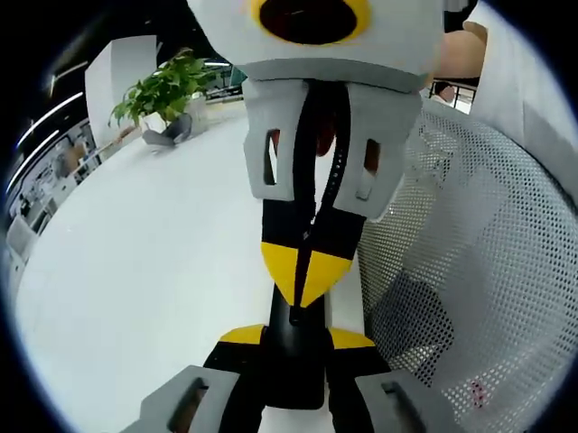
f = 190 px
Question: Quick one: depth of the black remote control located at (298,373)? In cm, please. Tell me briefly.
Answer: Around 8.8 cm.

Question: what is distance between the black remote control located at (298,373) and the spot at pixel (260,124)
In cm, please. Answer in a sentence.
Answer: I get 13.5 cm.

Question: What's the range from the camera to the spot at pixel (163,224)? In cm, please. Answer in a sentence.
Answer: It's about 20.4 cm away.

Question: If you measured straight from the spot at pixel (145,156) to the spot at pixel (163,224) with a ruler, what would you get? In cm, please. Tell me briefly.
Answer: Best guess: 43.3 cm.

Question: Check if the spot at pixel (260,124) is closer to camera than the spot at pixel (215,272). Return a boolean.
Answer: True

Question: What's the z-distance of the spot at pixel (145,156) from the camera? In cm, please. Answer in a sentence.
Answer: It's 41.7 cm away.

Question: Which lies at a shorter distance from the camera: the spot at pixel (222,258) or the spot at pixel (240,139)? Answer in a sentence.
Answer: The spot at pixel (222,258) is nearer the lens.

